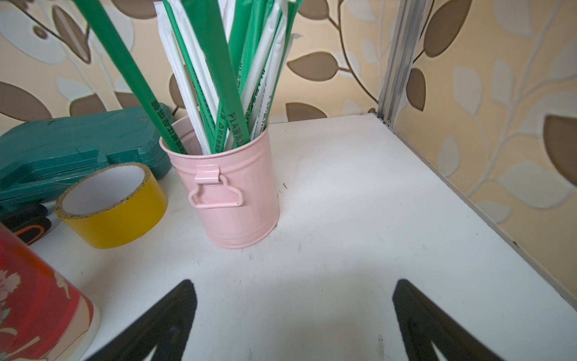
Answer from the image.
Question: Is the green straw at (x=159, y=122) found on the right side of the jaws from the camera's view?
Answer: No.

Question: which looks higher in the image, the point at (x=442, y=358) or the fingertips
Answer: The fingertips.

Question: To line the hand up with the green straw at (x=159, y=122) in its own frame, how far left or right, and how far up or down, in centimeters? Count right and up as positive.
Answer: [-9.7, 5.6]

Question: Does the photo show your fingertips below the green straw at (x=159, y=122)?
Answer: Yes.

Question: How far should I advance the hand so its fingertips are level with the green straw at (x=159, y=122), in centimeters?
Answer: 8.1

